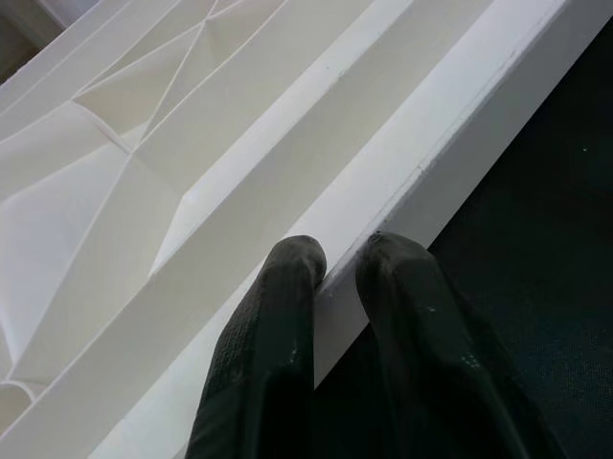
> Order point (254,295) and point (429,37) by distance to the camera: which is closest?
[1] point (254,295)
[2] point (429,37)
1
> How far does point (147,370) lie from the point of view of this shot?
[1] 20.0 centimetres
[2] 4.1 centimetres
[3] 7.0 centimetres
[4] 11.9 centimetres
4
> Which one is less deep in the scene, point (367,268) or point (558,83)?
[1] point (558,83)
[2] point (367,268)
2
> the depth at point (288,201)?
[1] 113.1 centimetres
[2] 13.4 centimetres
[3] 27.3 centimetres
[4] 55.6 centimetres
2
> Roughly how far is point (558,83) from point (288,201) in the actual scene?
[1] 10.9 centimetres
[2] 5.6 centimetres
1
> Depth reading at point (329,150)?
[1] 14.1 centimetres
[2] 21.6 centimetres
1
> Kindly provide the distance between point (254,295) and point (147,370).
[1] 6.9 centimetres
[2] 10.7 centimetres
1
